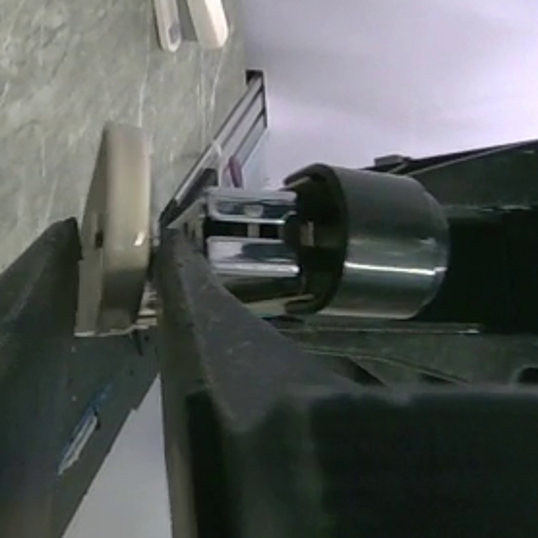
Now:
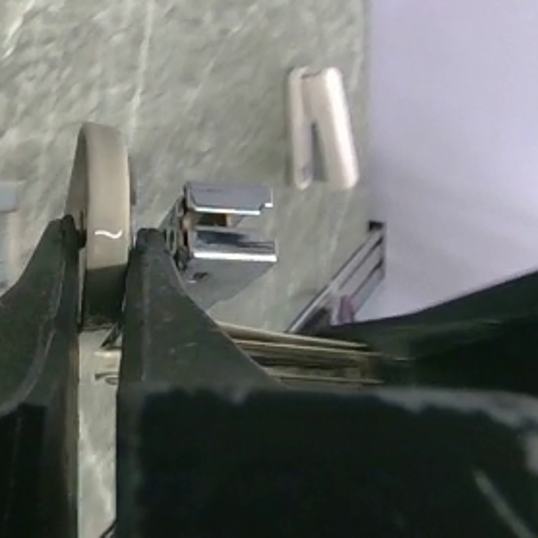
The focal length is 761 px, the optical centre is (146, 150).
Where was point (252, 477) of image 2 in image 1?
on the gripper
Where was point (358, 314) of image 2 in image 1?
[246, 169]
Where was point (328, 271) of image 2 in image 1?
[209, 131]
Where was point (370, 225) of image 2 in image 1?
[248, 75]
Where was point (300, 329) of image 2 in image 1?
[186, 194]
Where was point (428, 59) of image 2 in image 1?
out of view
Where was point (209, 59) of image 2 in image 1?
out of view
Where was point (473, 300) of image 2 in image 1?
moved
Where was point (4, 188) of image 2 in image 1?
out of view
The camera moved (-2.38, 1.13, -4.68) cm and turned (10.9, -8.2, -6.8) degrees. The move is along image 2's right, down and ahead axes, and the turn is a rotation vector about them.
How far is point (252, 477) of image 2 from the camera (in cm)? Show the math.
In image 1: it moves with the camera, so can't triangulate
Estimated depth: about 3.0 cm
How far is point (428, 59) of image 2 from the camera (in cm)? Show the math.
In image 1: out of view, so can't triangulate
Estimated depth: about 81.4 cm
